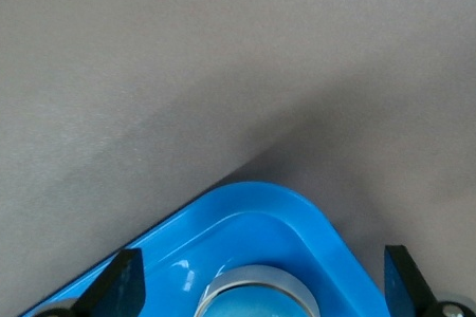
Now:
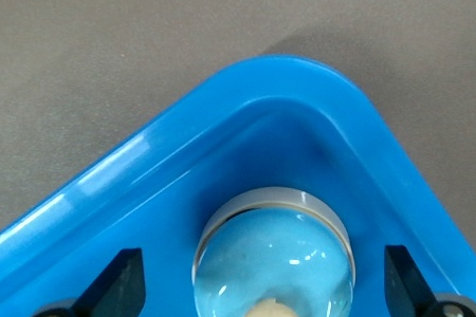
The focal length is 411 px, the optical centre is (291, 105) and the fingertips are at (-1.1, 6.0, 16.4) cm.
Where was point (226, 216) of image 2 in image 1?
[221, 288]
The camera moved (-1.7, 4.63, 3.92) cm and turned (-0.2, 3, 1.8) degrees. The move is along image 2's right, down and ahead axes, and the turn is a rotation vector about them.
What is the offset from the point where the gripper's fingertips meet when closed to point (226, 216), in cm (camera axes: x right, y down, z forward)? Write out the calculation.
Same point in image 1: (221, 288)
Lens distortion: small
With the camera's turn undone = (221, 288) rotated by (0.2, -3, -1.8) degrees = (205, 291)
Disparity in y = 291 − 216 = 75 px
Pixels from centre = 291 − 105 = 186 px
Depth = (focal length × move down − pixels from centre × move ahead) / disparity = (411 × 4.63 − 186 × 3.92) / 75 = (1902.93 − 729.12) / 75 = 1173.81 / 75 = 15.7 cm
Right of the camera = (x − centre x) × depth / focal length = (226 − 291) × 15.7 / 411 = -2.5 cm
Down from the camera = (y − centre y) × depth / focal length = (216 − 105) × 15.7 / 411 = 4.2 cm
Offset = (right, down, depth) − fingertips = (-2.5, 4.2, 15.7) − (-1.1, 6.0, 16.4) = (-1.4, -1.8, -0.7) cm
Is that point where the fingertips would close? no
